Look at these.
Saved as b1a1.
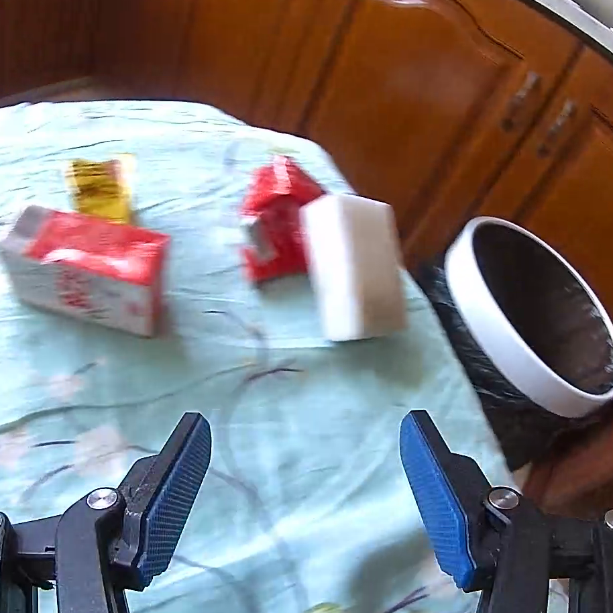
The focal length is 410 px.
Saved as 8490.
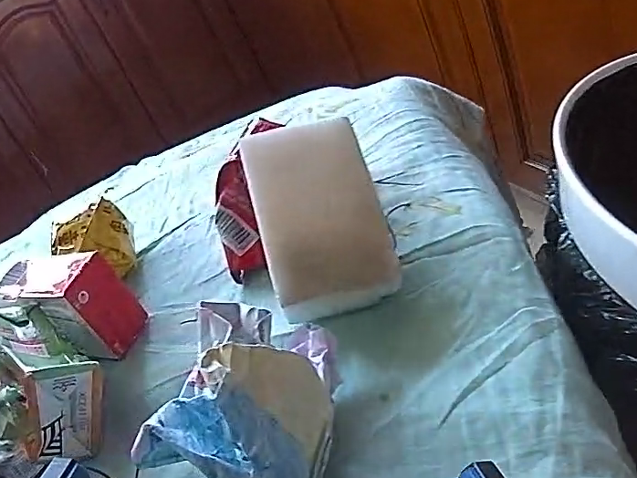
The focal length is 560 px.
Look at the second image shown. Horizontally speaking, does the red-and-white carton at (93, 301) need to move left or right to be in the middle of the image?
Right
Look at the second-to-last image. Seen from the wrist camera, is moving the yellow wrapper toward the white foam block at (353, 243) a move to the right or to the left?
Right
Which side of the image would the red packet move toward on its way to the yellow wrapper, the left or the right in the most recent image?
Left
